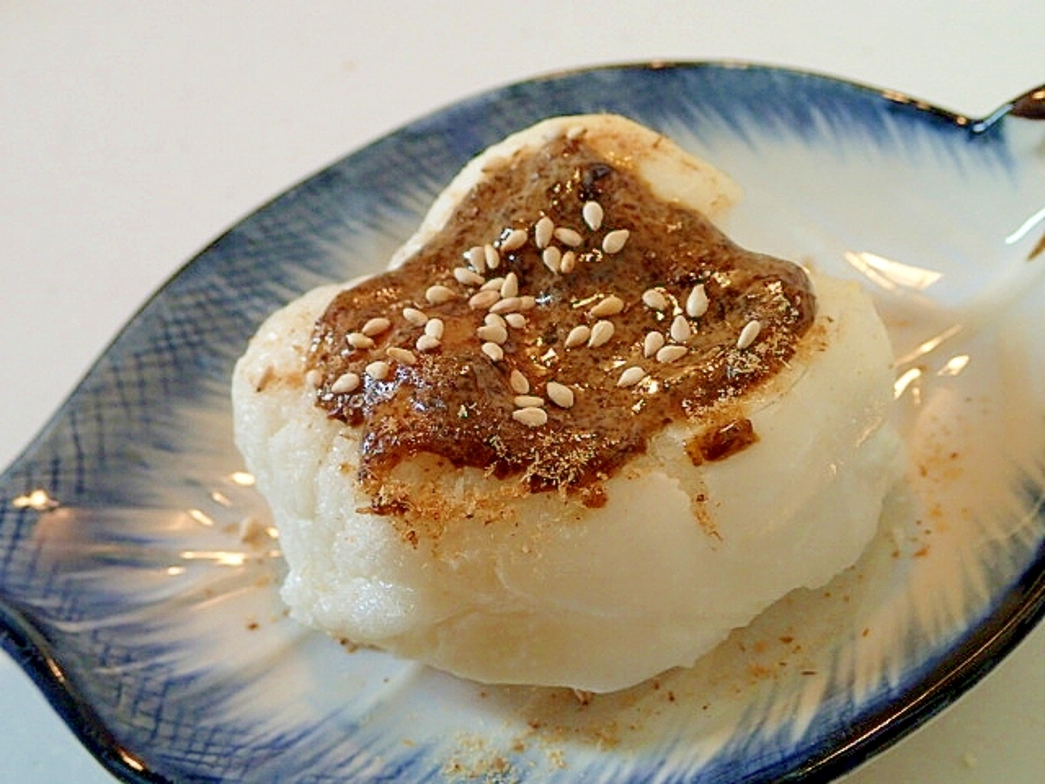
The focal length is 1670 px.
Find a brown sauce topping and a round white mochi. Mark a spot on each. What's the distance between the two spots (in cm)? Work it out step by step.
Brown sauce topping: at (534, 338), depth ≈ 17.8 cm
Round white mochi: at (555, 543), depth ≈ 16.3 cm
Difference across the image ≈ 2.0 cm
Depth difference = 17.8 − 16.3 = 1.5 cm
Straight-line distance = √(difference across the image² + depth difference²) = √(2.0² + 1.5²) = 2.5 cm
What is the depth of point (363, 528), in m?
0.169
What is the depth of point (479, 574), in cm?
16.6
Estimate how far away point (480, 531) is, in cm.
16.4
